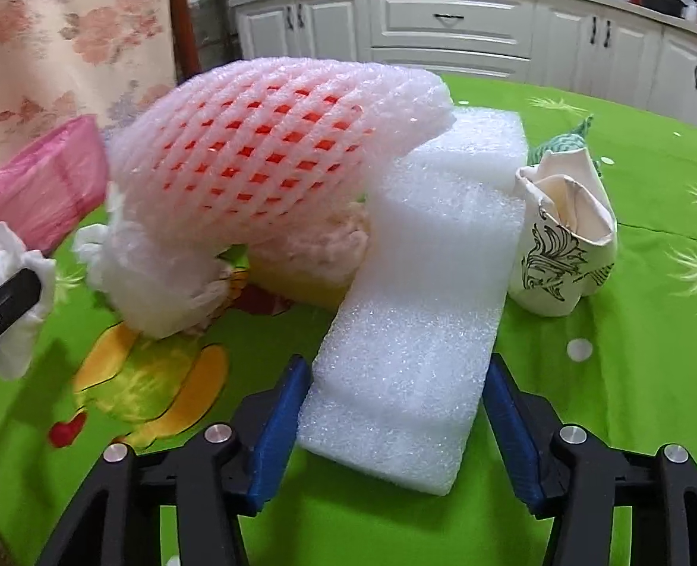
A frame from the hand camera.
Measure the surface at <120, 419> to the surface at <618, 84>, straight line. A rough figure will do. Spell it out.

one thousand eight hundred thirty-five millimetres

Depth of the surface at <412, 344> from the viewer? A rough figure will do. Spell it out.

one hundred seven millimetres

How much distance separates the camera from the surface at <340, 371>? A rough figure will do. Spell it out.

one hundred eight millimetres

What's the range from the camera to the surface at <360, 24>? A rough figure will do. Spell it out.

one thousand three hundred ninety-three millimetres

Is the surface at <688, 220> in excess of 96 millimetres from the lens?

yes

